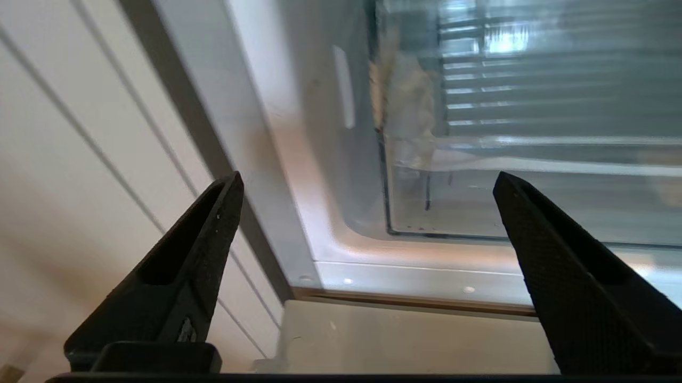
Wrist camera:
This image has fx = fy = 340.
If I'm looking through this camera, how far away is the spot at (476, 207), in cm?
Roughly 23.9 centimetres.
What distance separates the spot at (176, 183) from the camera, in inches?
Roughly 9.5 inches.
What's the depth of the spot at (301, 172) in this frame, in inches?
Roughly 7.8 inches.
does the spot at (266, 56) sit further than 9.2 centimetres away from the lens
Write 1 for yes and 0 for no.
1
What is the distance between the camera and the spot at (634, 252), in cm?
Roughly 21.8 centimetres.
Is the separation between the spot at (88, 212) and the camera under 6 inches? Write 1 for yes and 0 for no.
0
